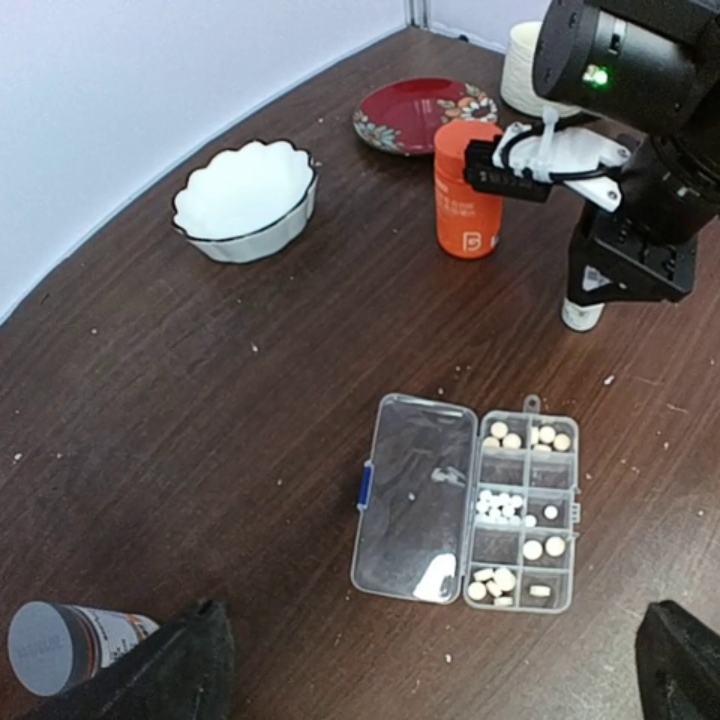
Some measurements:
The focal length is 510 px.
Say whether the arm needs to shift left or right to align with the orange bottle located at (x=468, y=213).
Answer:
Right
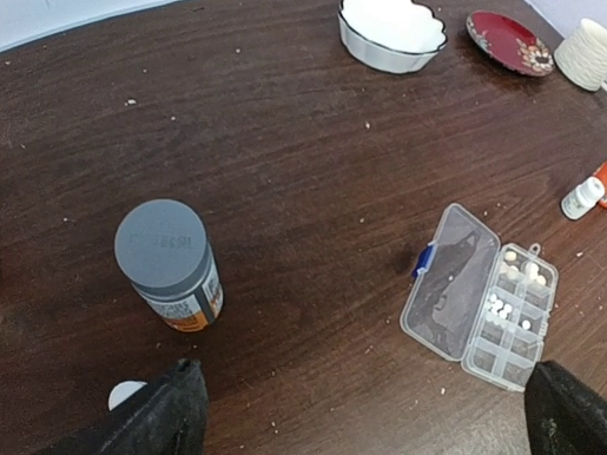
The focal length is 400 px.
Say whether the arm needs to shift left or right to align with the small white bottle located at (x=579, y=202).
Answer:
Right
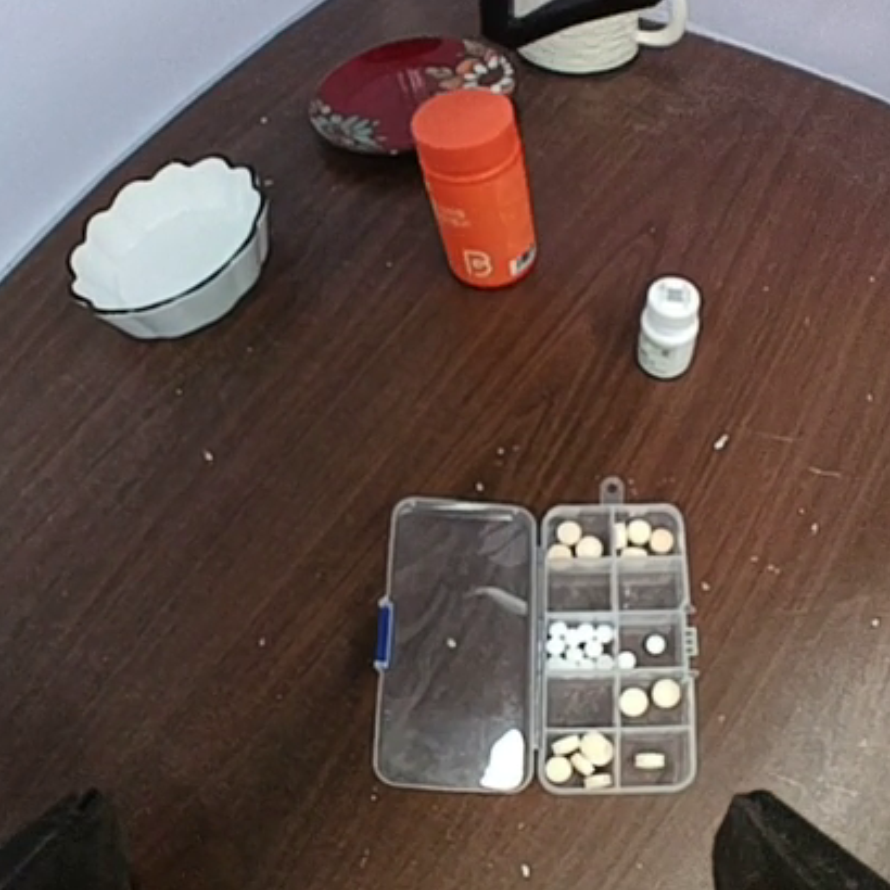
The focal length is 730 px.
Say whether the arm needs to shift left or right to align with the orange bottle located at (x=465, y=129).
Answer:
Right
